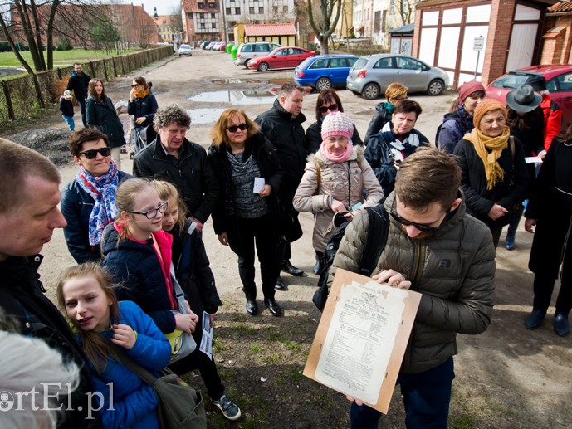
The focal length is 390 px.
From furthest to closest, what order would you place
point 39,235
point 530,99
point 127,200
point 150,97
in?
1. point 150,97
2. point 530,99
3. point 127,200
4. point 39,235

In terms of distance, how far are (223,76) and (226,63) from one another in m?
12.6

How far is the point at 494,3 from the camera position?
14515 mm

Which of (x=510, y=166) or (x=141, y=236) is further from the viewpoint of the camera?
(x=510, y=166)

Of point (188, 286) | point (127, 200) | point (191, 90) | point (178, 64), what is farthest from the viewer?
point (178, 64)

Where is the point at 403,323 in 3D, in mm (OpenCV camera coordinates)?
(502, 466, 1684)

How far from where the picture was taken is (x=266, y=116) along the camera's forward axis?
160 inches

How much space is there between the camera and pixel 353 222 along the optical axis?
6.33 ft

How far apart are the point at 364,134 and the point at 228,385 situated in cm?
846

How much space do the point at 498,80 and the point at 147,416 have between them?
1086 centimetres

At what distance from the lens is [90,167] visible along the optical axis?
112 inches

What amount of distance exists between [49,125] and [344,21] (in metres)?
55.0

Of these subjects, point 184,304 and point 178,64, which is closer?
point 184,304

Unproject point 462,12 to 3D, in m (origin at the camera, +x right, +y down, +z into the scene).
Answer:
(7.24, -8.30, 16.07)

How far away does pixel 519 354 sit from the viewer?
3.23 metres

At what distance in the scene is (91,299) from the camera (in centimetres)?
174

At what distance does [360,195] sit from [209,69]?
31227 millimetres

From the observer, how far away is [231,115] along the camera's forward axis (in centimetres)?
326

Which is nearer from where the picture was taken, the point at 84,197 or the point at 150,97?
the point at 84,197

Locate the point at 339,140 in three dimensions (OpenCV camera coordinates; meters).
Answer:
(0.43, -0.59, 3.14)

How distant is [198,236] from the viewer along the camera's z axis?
8.66 feet

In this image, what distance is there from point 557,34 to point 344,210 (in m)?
15.5

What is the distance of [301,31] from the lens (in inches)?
1881
